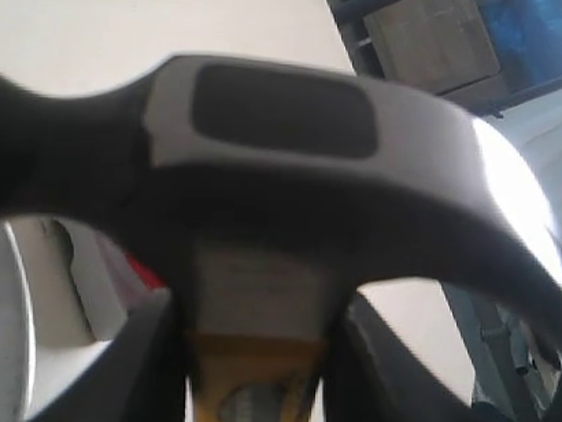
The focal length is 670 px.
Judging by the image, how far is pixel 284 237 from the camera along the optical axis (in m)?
0.07

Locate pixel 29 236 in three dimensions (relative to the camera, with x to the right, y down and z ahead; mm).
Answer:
(-112, 11, 298)

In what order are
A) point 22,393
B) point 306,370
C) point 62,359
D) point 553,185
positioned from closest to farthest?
point 306,370, point 22,393, point 62,359, point 553,185

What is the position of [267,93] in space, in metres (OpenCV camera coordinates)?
(-0.001, -0.013, 0.074)

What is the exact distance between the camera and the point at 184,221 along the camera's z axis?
7.2cm

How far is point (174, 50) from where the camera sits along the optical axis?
475mm

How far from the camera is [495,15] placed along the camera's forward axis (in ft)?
11.45

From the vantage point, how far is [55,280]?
0.30 metres

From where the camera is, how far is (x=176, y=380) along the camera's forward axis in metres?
0.10

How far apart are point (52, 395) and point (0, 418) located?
0.04 meters

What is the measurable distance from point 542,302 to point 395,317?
65.1cm

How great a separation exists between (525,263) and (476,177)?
0.01m

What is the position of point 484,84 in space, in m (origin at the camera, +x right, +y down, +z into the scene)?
(1.055, -0.660, 3.521)

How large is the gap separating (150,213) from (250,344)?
0.03 meters

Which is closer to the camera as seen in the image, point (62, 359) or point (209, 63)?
point (209, 63)

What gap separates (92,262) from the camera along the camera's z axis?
305mm

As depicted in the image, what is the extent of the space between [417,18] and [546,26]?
633 mm

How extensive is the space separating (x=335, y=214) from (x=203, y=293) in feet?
0.07

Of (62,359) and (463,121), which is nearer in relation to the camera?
(463,121)

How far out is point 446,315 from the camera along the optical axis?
35.65 inches

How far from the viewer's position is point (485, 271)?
76mm

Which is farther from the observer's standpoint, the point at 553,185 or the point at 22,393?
the point at 553,185

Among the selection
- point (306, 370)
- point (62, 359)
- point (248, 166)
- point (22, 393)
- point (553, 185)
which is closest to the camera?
point (248, 166)
